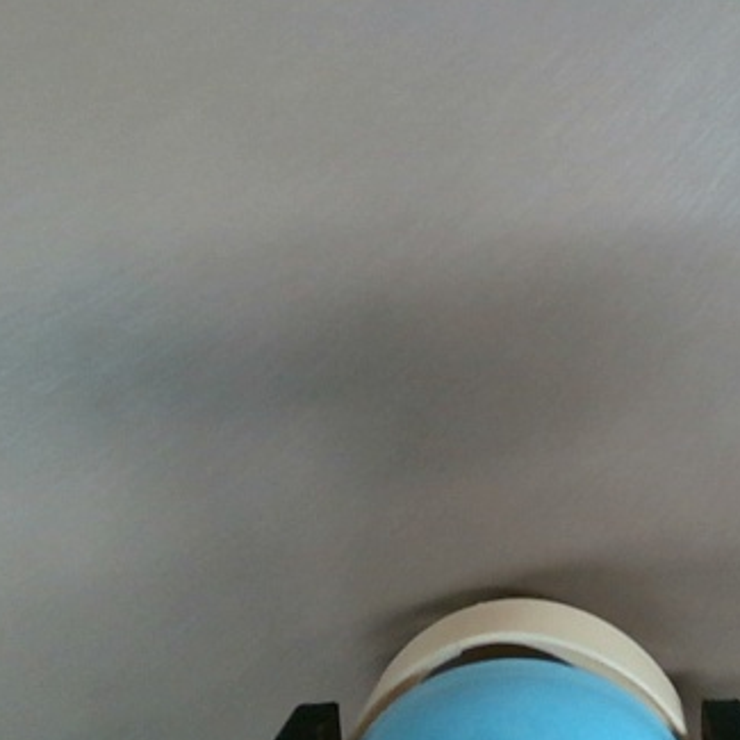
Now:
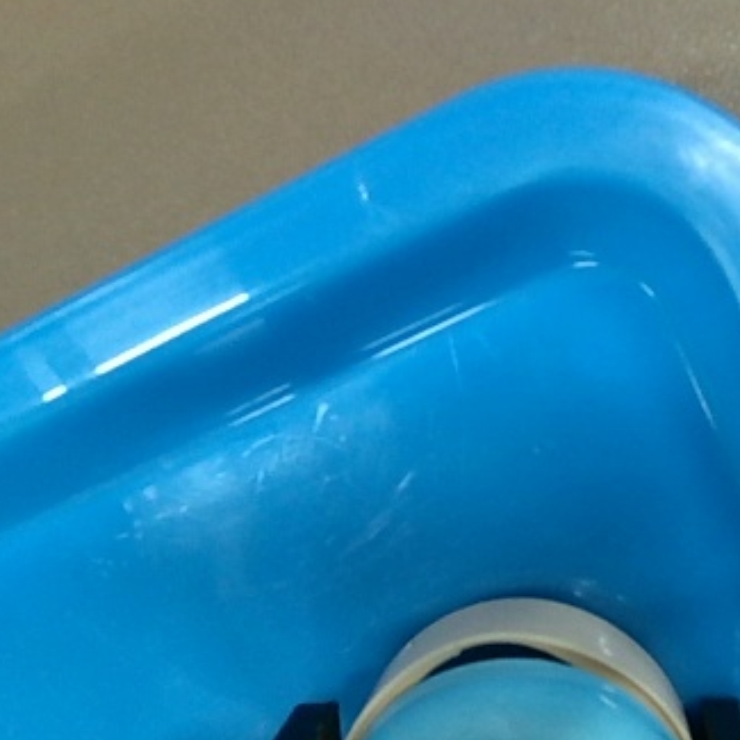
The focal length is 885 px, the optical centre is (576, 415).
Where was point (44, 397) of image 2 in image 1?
out of view
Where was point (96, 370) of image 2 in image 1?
out of view
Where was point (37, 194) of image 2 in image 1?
out of view
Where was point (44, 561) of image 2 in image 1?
out of view
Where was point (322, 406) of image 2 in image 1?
out of view
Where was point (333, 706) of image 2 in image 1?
on the gripper
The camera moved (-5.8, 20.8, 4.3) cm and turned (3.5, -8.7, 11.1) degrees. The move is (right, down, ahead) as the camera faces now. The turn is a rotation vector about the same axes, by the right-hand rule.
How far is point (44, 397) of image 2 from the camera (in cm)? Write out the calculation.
Same point in image 1: out of view, so can't triangulate
Estimated depth ≈ 12.7 cm
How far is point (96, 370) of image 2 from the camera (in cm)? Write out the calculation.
Same point in image 1: out of view, so can't triangulate
Estimated depth ≈ 12.5 cm
